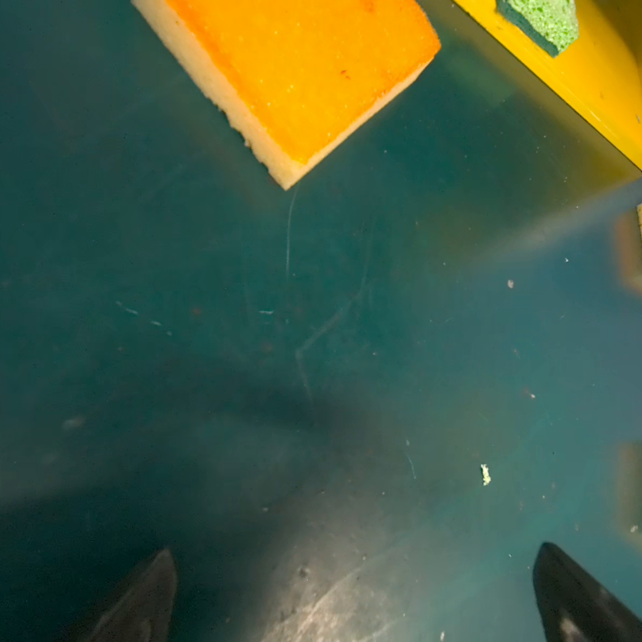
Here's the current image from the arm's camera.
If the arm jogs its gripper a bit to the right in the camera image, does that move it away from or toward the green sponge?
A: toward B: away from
A

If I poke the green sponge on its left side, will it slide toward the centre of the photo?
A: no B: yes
A

